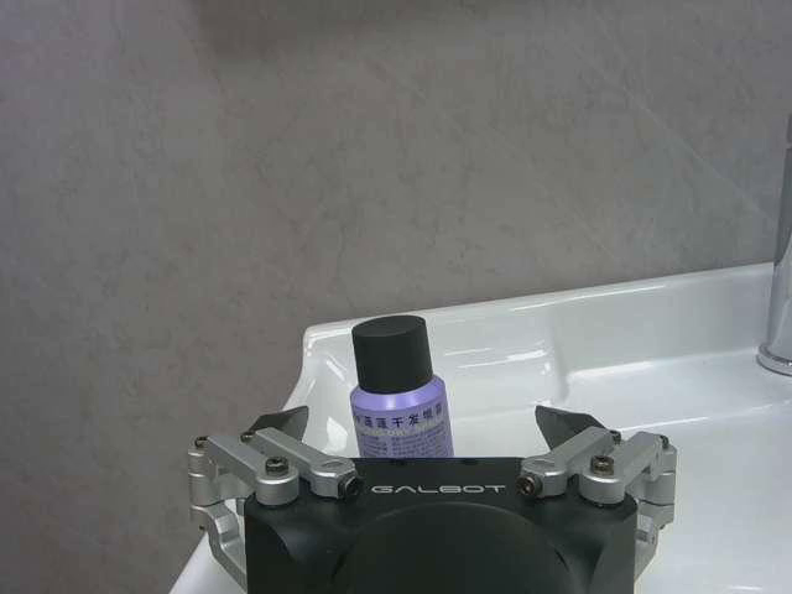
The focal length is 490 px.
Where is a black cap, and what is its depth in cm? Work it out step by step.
Location: (391, 345)
Endpoints: (355, 359), (429, 349)
Size in the image = √((429 − 355)² + (359 − 349)²) = 75 px
Real size ≈ 3.3 cm
Depth = focal length × real size / size in the image = 490 × 3.3 / 75 = 21.6 cm
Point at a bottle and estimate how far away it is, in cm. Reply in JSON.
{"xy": [400, 402], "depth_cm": 20.6}
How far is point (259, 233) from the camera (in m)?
0.454
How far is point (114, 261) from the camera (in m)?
0.470
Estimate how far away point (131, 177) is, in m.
0.450
